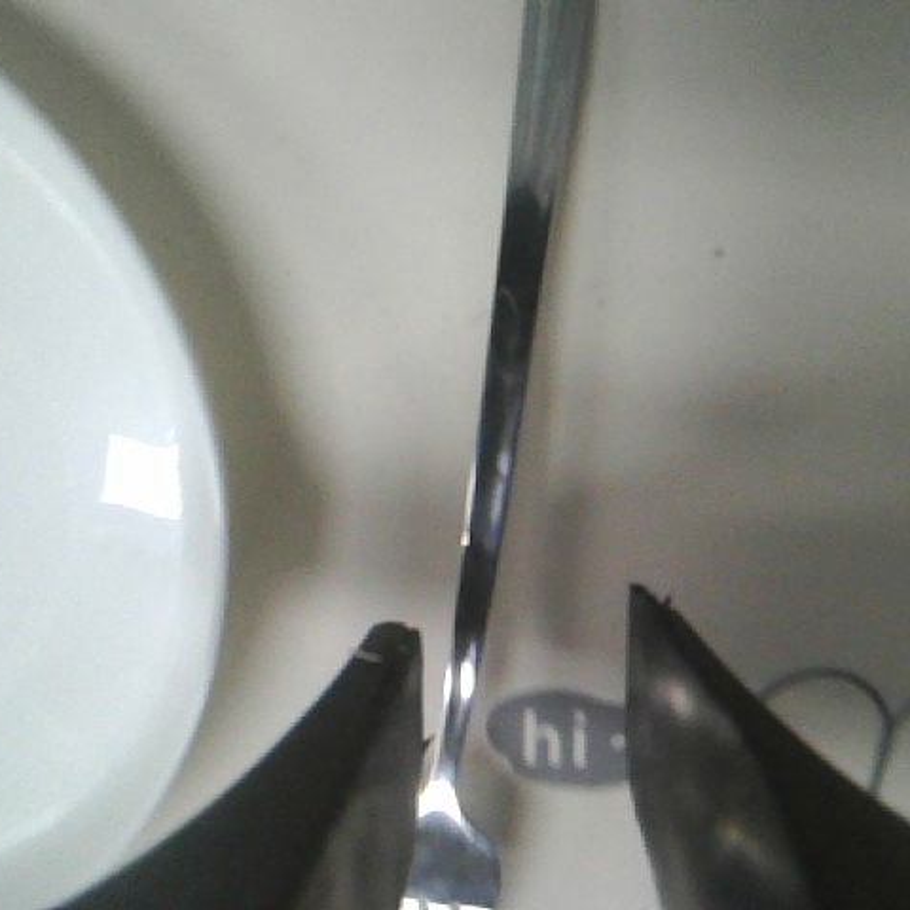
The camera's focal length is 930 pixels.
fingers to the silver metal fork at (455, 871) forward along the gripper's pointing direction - 2.6 cm.
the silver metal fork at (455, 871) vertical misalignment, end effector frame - Down: 5.5 cm.
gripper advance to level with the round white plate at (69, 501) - 4.5 cm.
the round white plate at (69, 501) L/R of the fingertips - Left.
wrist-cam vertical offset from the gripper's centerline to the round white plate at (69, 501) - Up: 0.5 cm.
